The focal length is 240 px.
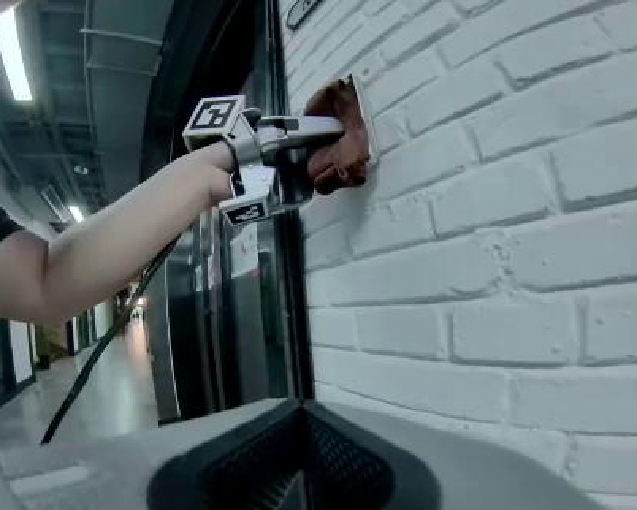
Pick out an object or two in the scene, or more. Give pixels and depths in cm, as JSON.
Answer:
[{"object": "cloth", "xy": [346, 146], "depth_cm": 28.6}]

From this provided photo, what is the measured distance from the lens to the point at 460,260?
0.739 ft

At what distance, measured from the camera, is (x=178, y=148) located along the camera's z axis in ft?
6.57

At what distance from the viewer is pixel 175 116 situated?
214.6cm

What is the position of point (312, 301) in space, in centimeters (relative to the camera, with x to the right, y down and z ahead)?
(-0.9, 7.9, 39.9)

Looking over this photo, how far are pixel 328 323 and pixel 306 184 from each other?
0.21 meters

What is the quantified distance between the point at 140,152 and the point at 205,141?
2.92m

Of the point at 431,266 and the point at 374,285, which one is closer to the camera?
the point at 431,266

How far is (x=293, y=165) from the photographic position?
0.33 m

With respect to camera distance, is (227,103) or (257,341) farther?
(257,341)

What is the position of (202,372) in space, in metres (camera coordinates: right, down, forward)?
(-0.932, 0.940, 1.650)

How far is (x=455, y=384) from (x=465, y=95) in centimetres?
30.8

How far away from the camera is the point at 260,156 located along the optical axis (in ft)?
0.88

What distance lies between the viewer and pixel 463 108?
0.22m

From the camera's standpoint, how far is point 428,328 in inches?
9.65

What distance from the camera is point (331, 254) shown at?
369mm

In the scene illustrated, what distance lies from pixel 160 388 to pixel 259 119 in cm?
244.5
